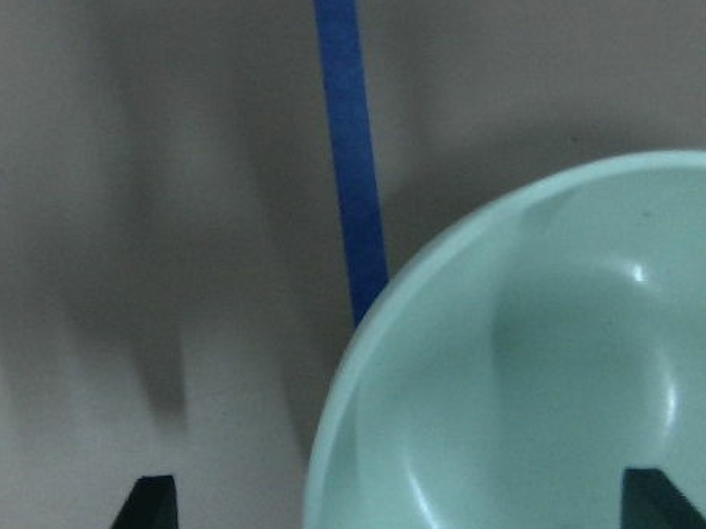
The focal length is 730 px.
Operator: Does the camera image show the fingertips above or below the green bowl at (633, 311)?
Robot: Below
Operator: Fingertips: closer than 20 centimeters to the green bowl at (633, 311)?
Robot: Yes
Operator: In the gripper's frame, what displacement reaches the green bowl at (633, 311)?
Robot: 6.0 centimeters right, 3.4 centimeters up, 2.4 centimeters forward
